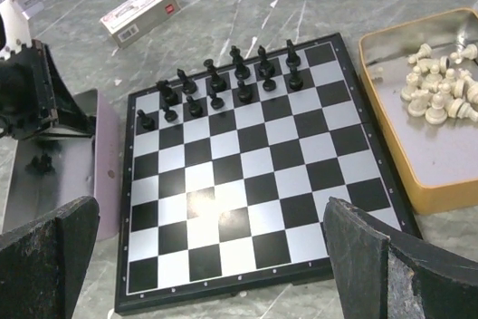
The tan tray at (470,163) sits 31.1 centimetres from the gripper's fingertips.
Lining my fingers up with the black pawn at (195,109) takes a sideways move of 3.1 centimetres left.
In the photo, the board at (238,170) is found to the right of the gripper.
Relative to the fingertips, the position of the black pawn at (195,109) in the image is higher.
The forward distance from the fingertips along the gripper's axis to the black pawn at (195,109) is 26.4 centimetres.
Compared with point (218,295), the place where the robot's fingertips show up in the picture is higher.
